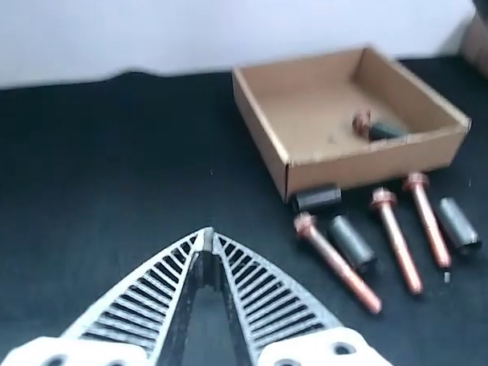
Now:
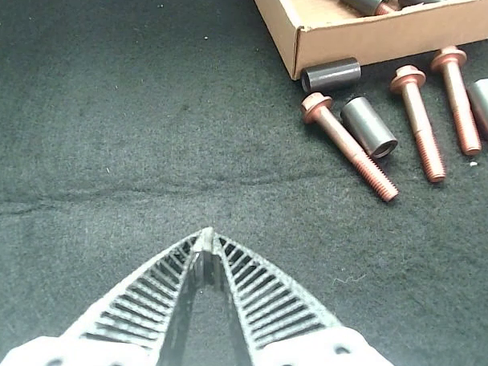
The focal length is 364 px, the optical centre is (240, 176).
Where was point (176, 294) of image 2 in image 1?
on the gripper
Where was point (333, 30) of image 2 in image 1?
[315, 164]
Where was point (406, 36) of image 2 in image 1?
[377, 166]
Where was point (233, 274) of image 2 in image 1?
on the gripper
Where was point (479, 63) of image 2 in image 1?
[442, 188]
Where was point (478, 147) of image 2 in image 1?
[449, 261]
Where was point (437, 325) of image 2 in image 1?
out of view
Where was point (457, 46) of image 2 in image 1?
[423, 172]
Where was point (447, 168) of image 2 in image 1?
[425, 282]
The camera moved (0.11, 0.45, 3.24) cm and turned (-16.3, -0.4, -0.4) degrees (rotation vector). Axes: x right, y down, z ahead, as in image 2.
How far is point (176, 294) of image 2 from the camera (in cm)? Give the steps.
In image 1: it moves with the camera, so can't triangulate
Depth ≈ 9.5 cm
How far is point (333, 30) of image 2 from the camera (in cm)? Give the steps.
In image 1: (315, 164)
Lens distortion: small
Corrected for the turn = (315, 164) rotated by (16.3, 0.4, 0.4) degrees = (322, 57)
Parallax in y = 57 - 30 = 27 px
Pixels from centre = 57 - 176 = -119 px
Depth = (focal length · move down - pixels from centre · move ahead) / parallax = (364 · 0.45 - (-119) · 3.24) / 27 = (163.8 - (-385.56)) / 27 = 549.36 / 27 = 20.3 cm
